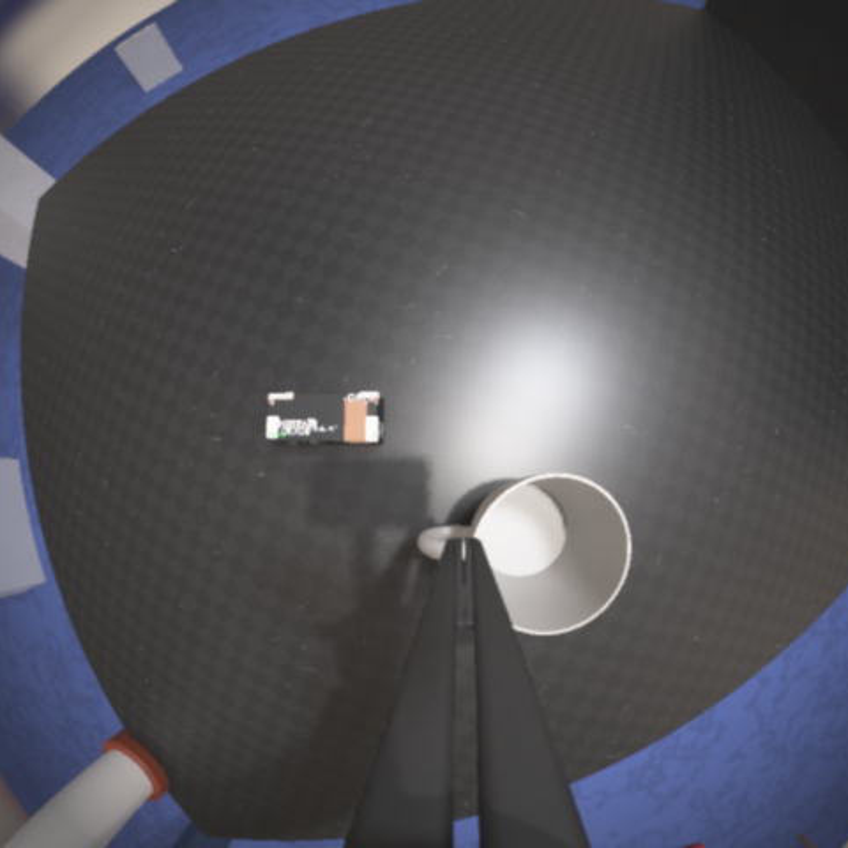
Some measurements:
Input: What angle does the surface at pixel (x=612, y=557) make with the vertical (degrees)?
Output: 2 degrees
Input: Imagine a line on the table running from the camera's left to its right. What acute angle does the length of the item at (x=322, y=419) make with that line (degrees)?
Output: 0 degrees
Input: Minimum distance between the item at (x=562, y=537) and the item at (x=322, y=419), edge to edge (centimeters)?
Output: 6.4 cm
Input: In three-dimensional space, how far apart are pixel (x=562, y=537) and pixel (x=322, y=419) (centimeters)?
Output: 18.4 cm
